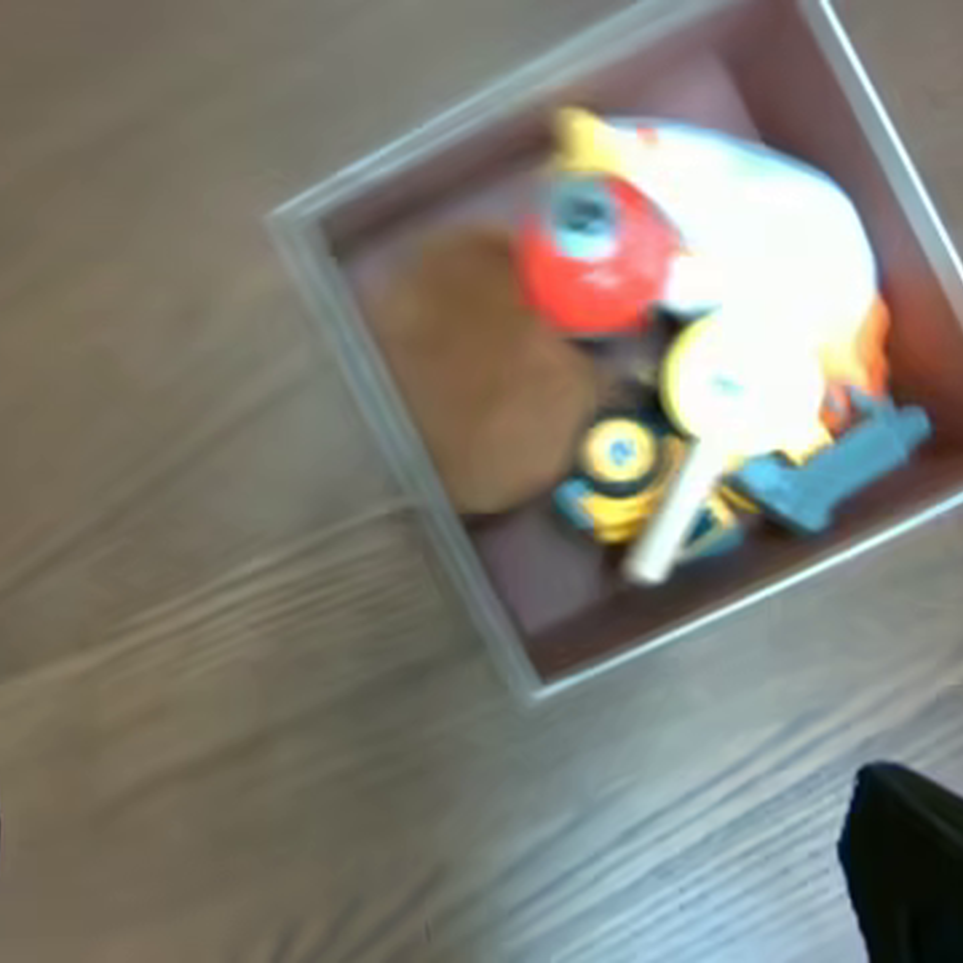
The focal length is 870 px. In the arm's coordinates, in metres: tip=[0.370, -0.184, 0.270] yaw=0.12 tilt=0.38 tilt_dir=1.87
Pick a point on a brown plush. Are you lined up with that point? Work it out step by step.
Brown plush: pixel (496, 378)
Spot straight below the gripper: (469, 532)
Offset right in the image ≈ 0.008 m
Offset up in the image ≈ 0.053 m
Image right, in the arm's axes = (cos(yaw), sin(yaw)) = (cos(0.12), sin(0.12)) = (0.993, 0.120)
Image up, in the arm's axes = (-sin(yaw), cos(yaw)) = (-0.120, 0.993)
Move = offset right × image right + offset up × image up = 0.008 × (0.993, 0.120) + 0.053 × (-0.120, 0.993) = (0.002, 0.054) m
New position = tip + move = (0.370, -0.184) + (0.002, 0.054) = (0.372, -0.130) m
Length of the move = √(0.002² + 0.054²) = 0.054 m
Lined up (within 0.02 m)? 0.054 ≥ 0.02, so no
